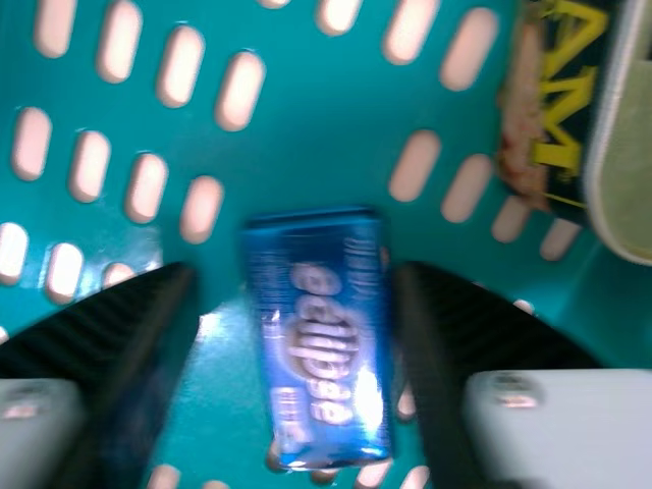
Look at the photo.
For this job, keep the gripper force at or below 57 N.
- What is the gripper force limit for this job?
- 57 N
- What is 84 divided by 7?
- 12
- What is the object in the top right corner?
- A can with yellow letters on a dark label
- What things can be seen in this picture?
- A shiny blue package, a can with a dark label and yellow letters, a teal slotted basket and two gripper fingers.
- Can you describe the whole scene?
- The camera looks down at a teal surface with rows of long rounded slots, like the inside of a plastic basket. A shiny blue package with pale lettering lies between two dark, ridged gripper fingers. Part of a can with yellow letters on a dark label shows at the upper right.
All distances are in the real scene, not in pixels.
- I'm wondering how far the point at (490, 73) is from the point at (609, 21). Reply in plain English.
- A straight line from the point at (609, 21) to the point at (490, 73) would be 44 millimetres long.
